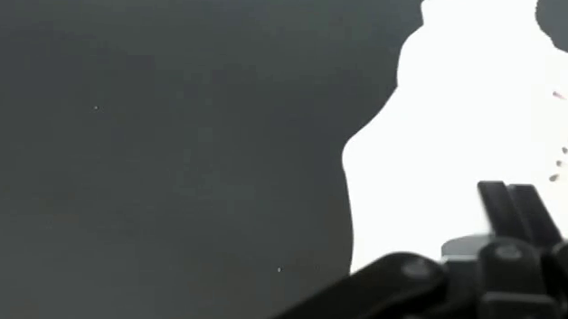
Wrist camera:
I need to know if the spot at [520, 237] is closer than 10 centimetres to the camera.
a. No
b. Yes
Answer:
a
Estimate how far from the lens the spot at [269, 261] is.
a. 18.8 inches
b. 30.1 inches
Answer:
a
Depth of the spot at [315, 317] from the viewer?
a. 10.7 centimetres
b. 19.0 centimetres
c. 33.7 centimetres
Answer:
a
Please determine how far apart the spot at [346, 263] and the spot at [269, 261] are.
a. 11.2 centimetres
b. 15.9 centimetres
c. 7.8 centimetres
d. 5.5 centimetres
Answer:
d
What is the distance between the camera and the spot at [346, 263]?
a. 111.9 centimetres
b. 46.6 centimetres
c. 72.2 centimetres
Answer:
b
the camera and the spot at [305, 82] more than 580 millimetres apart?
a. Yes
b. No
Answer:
b
